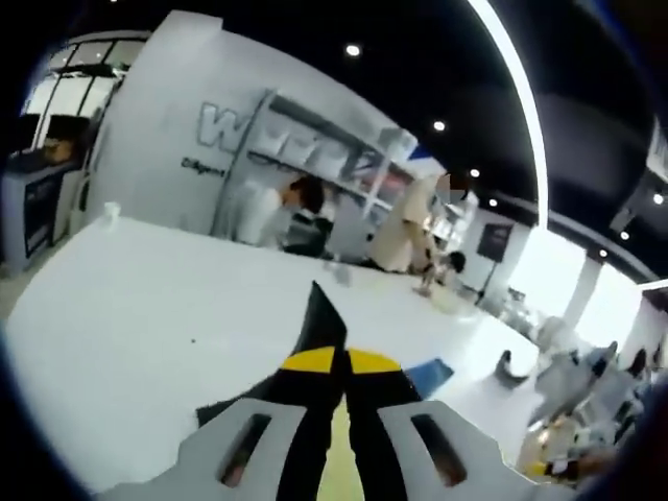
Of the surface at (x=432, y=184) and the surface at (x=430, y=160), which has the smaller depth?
the surface at (x=432, y=184)
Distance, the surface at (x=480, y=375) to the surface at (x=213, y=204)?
around 270 cm
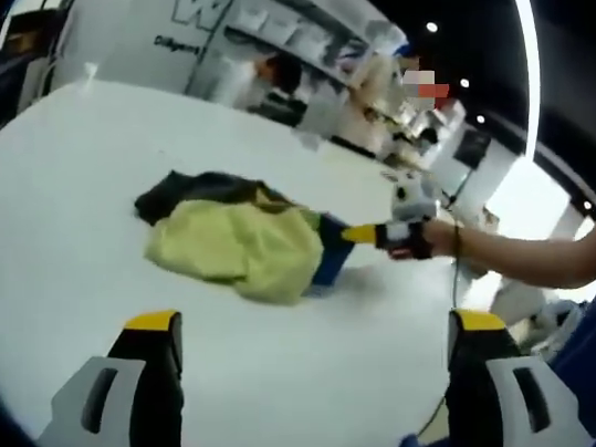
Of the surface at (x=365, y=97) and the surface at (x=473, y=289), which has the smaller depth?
the surface at (x=473, y=289)
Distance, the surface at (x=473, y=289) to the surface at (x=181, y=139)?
around 99 cm
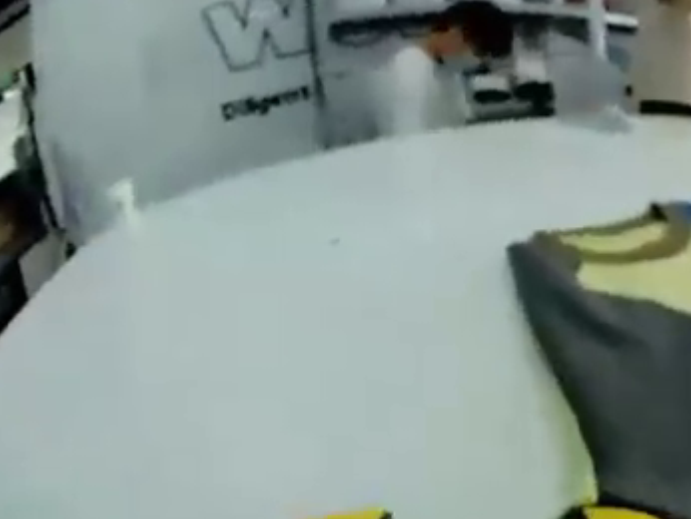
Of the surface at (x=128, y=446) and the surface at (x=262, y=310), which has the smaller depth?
the surface at (x=128, y=446)
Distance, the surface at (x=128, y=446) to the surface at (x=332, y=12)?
around 203 cm
